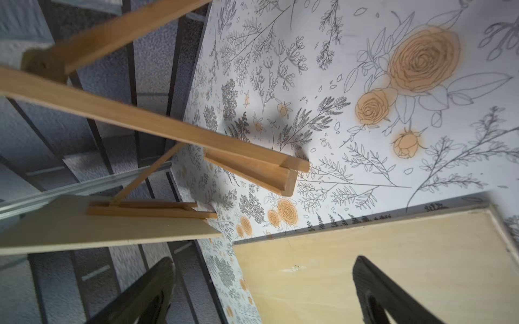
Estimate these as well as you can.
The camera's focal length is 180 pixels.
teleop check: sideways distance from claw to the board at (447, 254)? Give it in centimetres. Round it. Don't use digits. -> Right: fourteen centimetres.
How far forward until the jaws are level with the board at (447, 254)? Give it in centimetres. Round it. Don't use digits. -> Four centimetres.
